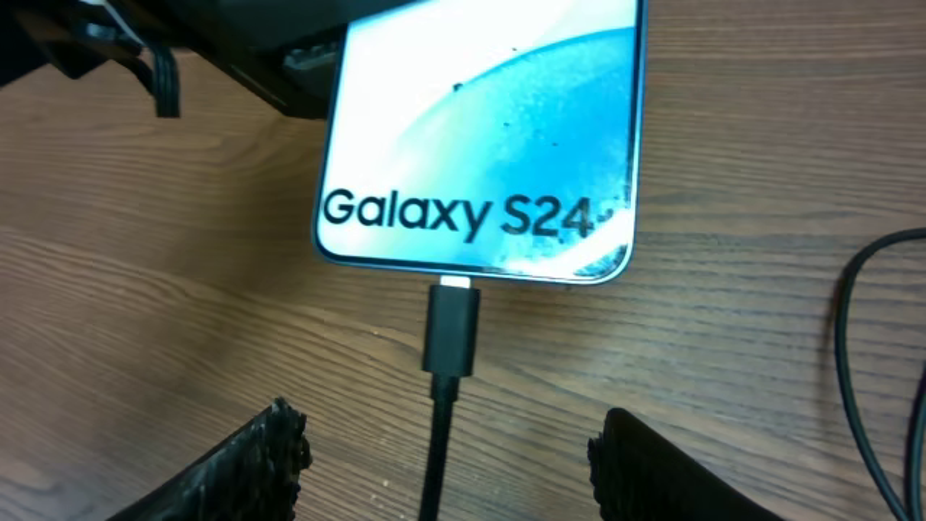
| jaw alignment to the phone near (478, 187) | right: 0 cm, up: 4 cm |
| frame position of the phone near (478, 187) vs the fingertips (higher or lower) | higher |
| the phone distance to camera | 10 cm |
